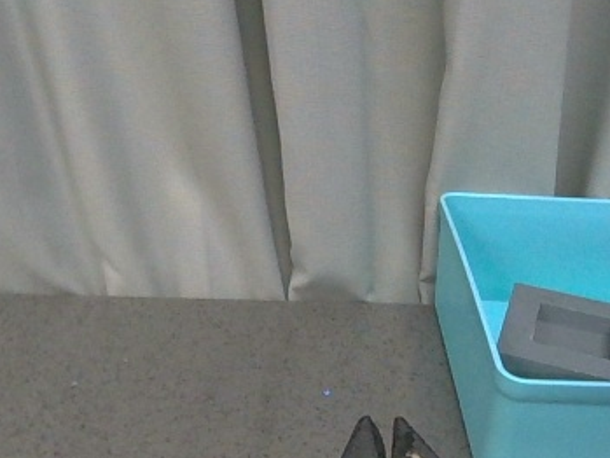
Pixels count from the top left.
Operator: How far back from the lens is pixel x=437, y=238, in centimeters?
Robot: 59.9 centimeters
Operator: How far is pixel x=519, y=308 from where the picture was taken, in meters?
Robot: 0.470 meters
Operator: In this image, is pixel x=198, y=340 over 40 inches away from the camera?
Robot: no
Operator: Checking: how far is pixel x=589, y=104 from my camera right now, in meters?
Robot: 0.569 meters
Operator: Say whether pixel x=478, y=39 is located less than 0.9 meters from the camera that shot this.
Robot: yes
